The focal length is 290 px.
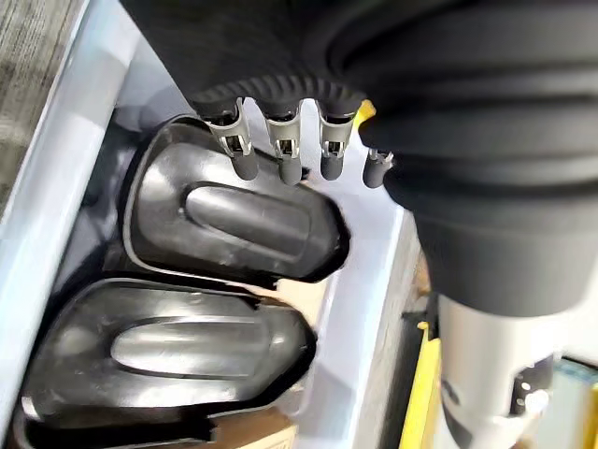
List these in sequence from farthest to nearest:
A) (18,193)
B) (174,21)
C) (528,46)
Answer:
(18,193) > (174,21) > (528,46)

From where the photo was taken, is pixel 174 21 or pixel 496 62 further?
pixel 174 21

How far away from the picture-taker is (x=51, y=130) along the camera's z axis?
0.167 metres

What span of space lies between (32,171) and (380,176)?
200 mm

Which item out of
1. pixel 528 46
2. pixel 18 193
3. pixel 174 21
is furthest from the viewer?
pixel 18 193

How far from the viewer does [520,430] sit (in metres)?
0.069

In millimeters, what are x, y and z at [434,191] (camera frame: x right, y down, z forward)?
(25, -10, 56)

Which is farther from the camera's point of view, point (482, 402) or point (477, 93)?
point (482, 402)

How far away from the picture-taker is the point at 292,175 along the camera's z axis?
0.195 meters

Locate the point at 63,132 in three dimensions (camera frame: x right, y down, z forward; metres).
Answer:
(-0.140, -0.063, 0.170)

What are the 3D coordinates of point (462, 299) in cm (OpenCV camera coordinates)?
(3.3, 1.2, 6.2)

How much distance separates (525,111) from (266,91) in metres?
0.064

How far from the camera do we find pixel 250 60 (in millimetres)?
71

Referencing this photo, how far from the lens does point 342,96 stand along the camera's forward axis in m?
0.092

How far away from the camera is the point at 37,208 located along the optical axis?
16.9cm

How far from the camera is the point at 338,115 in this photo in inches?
5.36

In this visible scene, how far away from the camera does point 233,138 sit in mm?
141

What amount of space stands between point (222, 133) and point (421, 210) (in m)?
0.106

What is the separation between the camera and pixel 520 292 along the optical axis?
5.4 centimetres

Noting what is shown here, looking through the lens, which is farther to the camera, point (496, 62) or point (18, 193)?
point (18, 193)

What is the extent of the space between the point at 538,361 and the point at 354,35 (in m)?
0.073

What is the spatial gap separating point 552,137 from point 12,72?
865 mm
